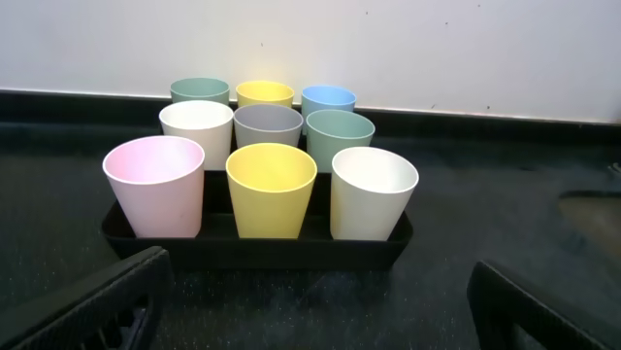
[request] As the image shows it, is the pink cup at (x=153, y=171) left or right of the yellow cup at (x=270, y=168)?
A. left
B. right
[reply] A.
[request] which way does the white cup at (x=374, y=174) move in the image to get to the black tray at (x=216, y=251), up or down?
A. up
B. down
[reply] B.
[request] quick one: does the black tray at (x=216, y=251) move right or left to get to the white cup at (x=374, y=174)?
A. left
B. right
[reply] B.
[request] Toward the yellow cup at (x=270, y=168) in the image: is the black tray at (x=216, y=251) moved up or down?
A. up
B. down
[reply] A.
